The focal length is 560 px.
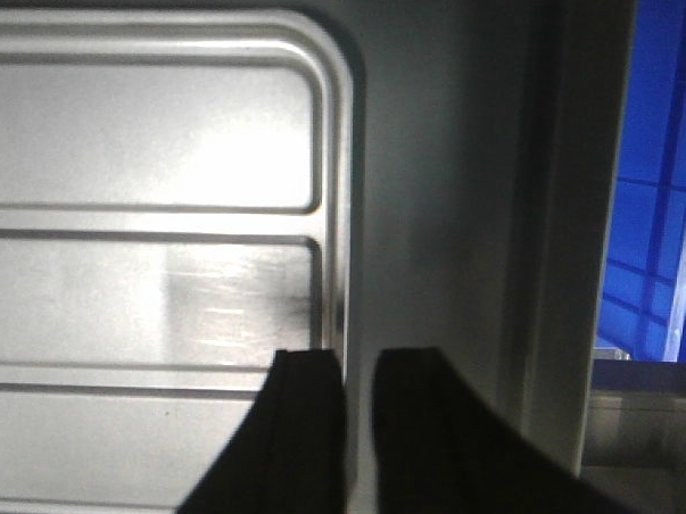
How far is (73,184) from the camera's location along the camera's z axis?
6.00 inches

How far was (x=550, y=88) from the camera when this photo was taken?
144mm

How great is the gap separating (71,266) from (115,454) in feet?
0.194

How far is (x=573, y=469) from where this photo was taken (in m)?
0.158

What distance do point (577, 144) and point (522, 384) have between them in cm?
7.0

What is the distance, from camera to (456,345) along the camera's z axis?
0.165 m

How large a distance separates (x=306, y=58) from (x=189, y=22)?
0.030m

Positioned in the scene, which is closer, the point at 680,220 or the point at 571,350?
the point at 571,350

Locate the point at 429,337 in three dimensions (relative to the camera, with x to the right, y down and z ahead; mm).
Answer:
(25, 23, 165)

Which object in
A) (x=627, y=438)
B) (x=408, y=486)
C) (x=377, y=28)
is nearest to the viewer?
(x=408, y=486)

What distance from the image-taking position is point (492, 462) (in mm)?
75

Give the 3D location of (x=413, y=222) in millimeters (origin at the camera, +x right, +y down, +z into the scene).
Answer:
(20, -10, 155)

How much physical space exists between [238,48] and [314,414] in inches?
3.77

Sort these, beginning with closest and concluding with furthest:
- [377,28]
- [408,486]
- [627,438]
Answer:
[408,486] → [377,28] → [627,438]

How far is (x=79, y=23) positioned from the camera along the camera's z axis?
0.461 feet

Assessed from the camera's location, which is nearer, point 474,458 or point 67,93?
point 474,458

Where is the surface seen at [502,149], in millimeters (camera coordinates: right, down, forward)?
(43, -29, 149)

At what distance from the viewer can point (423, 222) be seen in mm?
155

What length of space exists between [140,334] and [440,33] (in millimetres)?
117

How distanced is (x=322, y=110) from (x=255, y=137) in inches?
0.75

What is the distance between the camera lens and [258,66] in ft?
0.468

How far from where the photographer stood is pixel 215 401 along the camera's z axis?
16.9cm

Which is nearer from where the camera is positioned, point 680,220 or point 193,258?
point 193,258
